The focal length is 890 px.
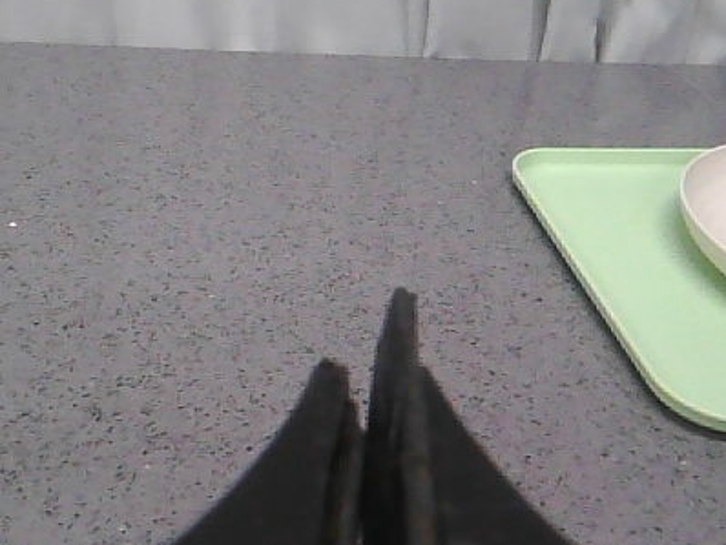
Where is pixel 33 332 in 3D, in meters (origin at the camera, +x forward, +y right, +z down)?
(0.421, -0.152, 0.027)

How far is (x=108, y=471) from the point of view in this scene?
355 mm

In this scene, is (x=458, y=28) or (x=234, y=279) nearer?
(x=234, y=279)

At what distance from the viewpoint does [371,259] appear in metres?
0.50

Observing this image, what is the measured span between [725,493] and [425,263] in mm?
195

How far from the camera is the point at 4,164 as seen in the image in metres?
0.55

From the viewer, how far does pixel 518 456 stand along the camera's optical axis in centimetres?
38.0

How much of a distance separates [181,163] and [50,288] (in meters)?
0.15

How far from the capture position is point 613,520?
1.168 feet

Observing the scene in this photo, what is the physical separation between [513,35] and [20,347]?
1.740 ft

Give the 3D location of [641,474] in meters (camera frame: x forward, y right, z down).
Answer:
(0.378, 0.116, 0.084)

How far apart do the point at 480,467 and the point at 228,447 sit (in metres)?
0.29

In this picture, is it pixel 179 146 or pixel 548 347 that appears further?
pixel 179 146

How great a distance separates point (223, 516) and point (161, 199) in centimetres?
46.7

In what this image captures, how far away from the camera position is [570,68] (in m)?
0.79

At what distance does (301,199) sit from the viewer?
1.795 feet

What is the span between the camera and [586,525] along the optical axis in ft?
1.16

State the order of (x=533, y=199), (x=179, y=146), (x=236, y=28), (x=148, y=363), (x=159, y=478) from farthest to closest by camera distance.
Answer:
1. (x=236, y=28)
2. (x=179, y=146)
3. (x=533, y=199)
4. (x=148, y=363)
5. (x=159, y=478)

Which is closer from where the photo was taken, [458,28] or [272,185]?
[272,185]

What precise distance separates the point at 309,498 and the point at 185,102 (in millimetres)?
598

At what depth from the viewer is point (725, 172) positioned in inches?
23.02

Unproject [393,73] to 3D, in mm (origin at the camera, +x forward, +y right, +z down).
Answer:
(740, 25, -166)

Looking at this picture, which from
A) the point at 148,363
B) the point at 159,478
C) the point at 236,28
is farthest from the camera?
the point at 236,28
